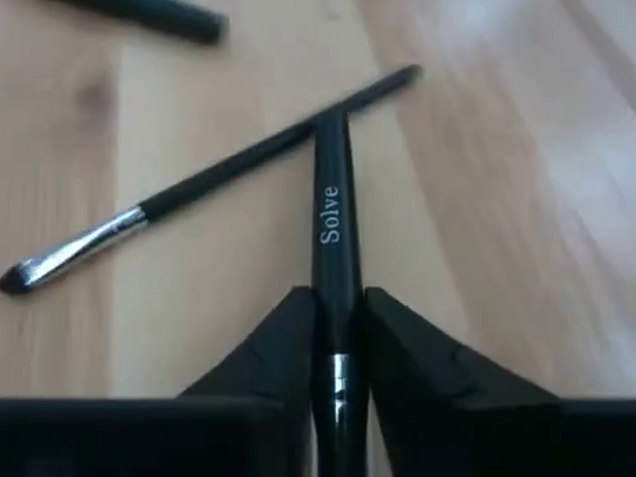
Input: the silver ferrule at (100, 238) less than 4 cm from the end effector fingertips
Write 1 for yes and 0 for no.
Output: 0
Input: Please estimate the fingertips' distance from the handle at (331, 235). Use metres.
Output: Approx. 0.02 m.
